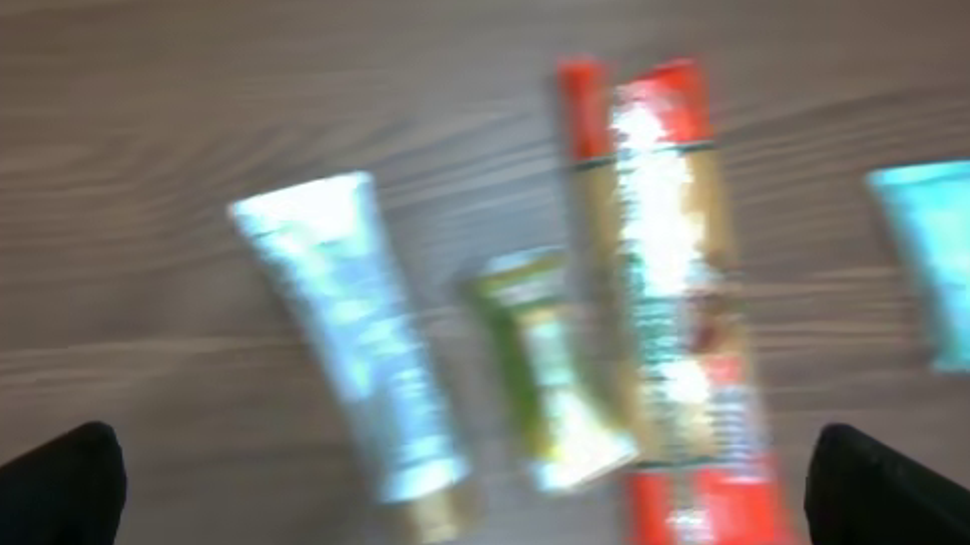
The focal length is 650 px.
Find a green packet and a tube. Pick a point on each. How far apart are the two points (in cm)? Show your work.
Green packet: pixel (576, 439), depth ≈ 34.7 cm
Tube: pixel (313, 229), depth ≈ 36.9 cm
Gap in the image plane ≈ 18.3 cm
Depth gap = 36.9 − 34.7 = 2.2 cm
Distance = √(gap in the image plane² + depth gap²) = √(18.3² + 2.2²) = 18.4 cm
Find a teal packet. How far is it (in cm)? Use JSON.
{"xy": [966, 215], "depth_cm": 43.1}
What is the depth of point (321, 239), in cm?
36.7
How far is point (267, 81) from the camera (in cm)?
40.9
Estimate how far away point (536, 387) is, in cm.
36.0
